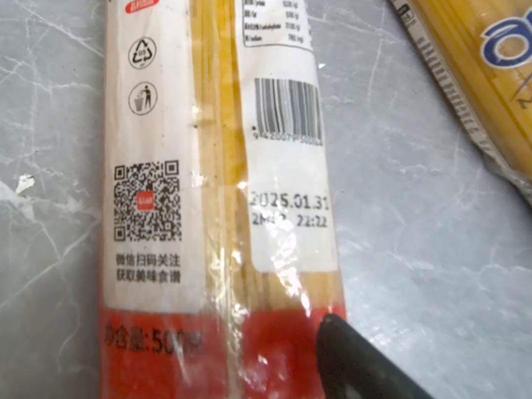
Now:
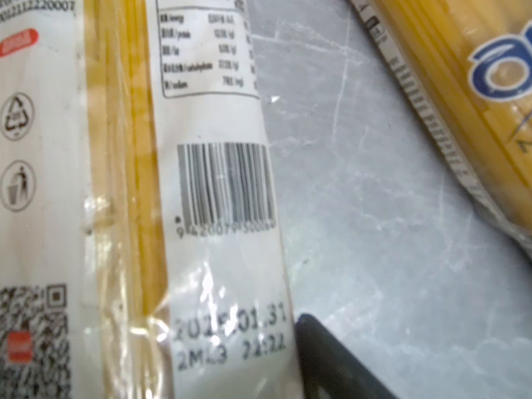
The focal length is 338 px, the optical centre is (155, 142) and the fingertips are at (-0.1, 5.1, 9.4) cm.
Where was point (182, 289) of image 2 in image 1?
[257, 172]
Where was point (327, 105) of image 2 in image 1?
[364, 73]
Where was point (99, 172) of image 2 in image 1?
[202, 90]
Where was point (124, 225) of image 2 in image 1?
[218, 127]
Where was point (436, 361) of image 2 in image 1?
[446, 276]
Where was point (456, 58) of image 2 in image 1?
[471, 35]
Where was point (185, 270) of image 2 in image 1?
[259, 160]
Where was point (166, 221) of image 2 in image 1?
[245, 128]
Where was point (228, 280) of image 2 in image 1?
[289, 172]
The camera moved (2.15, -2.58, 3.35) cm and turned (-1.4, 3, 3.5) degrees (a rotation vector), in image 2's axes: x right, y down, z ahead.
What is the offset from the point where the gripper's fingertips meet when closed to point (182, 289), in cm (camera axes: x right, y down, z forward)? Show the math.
In image 1: (257, 172)
Lens distortion: small
Without the rotation = (257, 172) rotated by (1.4, -3, -3.5) degrees = (239, 158)
Disparity in y = 158 - 289 = -131 px
Pixels from centre = 158 - 142 = 16 px
Depth = (focal length · move down - pixels from centre · move ahead) / disparity = (338 · (-2.58) - 16 · 3.35) / (-131) = (-872.04 - 53.6) / (-131) = -925.64 / (-131) = 7.1 cm
Right of the camera ≈ 0.6 cm
Down from the camera ≈ 2.9 cm
Offset = (right, down, depth) - fingertips = (0.6, 2.9, 7.1) - (-0.1, 5.1, 9.4) = (0.7, -2.2, -2.3) cm
Would closing now pinch that exact spot? no
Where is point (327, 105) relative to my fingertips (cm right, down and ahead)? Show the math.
In image 1: (364, 73)
Lens distortion: small
Without the rotation = (364, 73) rotated by (1.4, -3, -3.5) degrees = (337, 55)
Disparity in y = 55 - 105 = -50 px
Pixels from centre = 55 - 142 = -87 px
Depth = (focal length · move down - pixels from centre · move ahead) / disparity = (338 · (-2.58) - (-87) · 3.35) / (-50) = (-872.04 - (-291.45)) / (-50) = -580.59 / (-50) = 11.6 cm
Right of the camera = (x - centre x) · depth / focal length = (327 - 155) · 11.6 / 338 = 5.9 cm
Down from the camera = (y - centre y) · depth / focal length = (105 - 142) · 11.6 / 338 = -1.3 cm
Offset = (right, down, depth) - fingertips = (5.9, -1.3, 11.6) - (-0.1, 5.1, 9.4) = (6.0, -6.4, 2.2) cm
Would closing now pinch that exact spot? no
